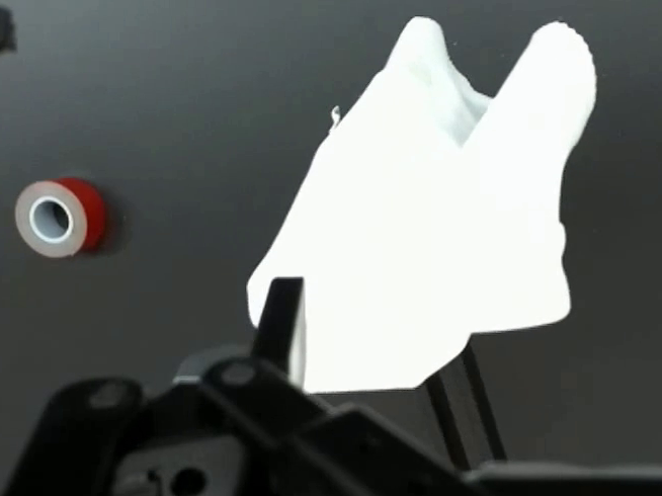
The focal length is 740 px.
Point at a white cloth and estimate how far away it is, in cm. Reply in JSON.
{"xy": [418, 242], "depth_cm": 21.6}
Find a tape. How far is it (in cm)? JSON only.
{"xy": [58, 204], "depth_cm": 50.1}
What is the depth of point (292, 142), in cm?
47.3
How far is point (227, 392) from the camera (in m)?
0.110
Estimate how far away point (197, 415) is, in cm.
11.2
